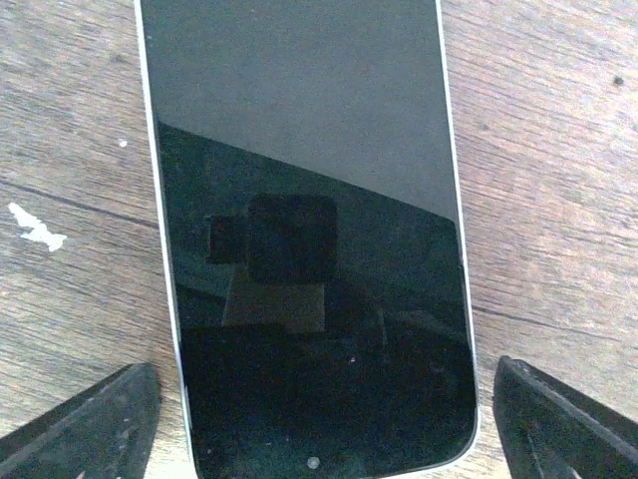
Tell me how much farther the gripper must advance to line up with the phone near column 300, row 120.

2.2cm.

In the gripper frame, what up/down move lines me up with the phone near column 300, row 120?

5.9cm up.

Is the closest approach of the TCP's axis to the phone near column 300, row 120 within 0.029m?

No.

